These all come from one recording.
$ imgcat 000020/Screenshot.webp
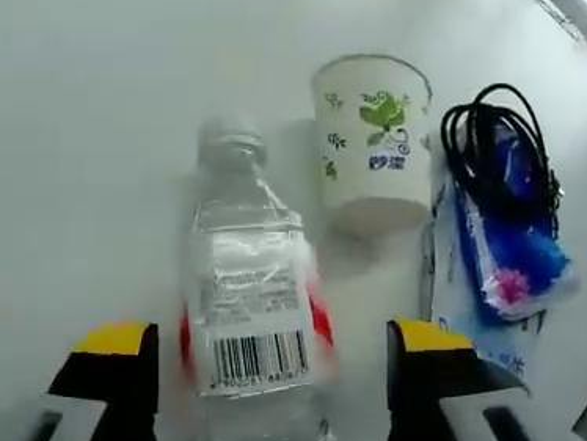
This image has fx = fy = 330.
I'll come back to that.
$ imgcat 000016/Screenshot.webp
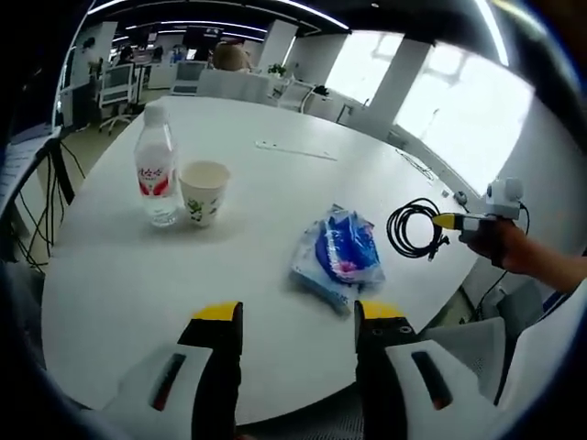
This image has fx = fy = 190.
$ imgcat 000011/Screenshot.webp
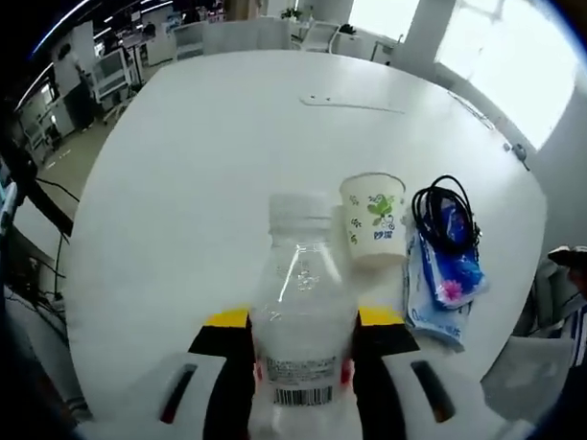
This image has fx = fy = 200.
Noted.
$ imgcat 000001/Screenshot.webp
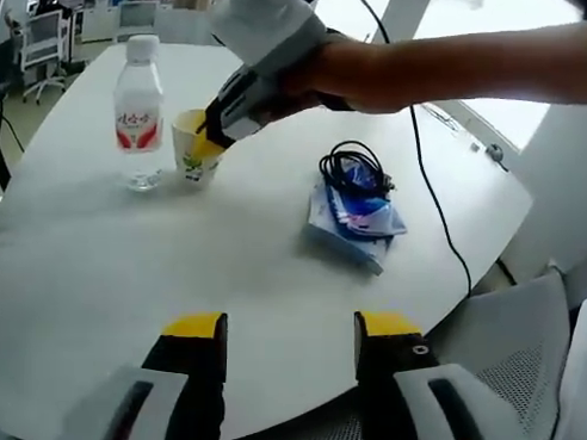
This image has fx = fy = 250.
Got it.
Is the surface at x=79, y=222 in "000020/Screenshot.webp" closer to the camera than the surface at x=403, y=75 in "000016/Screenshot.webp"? yes
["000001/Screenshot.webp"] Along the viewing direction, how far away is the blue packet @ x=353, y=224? approximately 30.8 centimetres
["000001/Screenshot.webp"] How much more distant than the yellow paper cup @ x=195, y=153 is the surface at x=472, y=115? approximately 166.3 centimetres
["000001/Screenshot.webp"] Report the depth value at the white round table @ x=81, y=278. approximately 17.0 centimetres
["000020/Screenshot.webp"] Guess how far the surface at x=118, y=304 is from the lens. approximately 13.5 centimetres
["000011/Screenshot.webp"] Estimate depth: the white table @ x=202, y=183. approximately 23.3 centimetres
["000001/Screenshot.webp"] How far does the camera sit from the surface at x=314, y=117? approximately 56.2 centimetres
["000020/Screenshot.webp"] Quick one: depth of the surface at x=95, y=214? approximately 14.7 centimetres
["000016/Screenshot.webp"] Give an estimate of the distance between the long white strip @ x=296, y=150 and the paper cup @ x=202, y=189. approximately 43.0 centimetres
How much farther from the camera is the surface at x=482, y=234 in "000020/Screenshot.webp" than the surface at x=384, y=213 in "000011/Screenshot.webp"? 2.5 centimetres
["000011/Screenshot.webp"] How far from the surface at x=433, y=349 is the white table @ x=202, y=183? approximately 34.0 centimetres
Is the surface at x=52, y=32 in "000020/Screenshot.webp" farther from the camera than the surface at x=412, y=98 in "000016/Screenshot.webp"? no
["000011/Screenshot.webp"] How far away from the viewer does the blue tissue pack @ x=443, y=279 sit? approximately 17.9 centimetres
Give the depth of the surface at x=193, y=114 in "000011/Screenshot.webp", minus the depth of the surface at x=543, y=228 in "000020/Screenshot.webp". 12.5 centimetres
